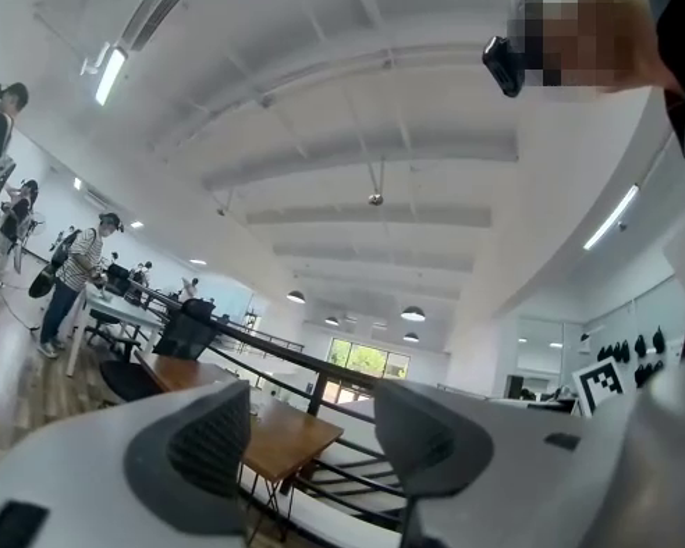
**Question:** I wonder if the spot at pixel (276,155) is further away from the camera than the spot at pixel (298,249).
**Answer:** no

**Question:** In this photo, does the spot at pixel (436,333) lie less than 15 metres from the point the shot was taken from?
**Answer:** yes

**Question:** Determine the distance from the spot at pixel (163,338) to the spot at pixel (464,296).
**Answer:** 6.64 metres

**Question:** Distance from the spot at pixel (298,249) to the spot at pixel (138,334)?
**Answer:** 4.58 metres

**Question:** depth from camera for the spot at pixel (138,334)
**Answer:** 2.15 metres

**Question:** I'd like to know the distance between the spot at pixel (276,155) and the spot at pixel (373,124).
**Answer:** 1.68 metres

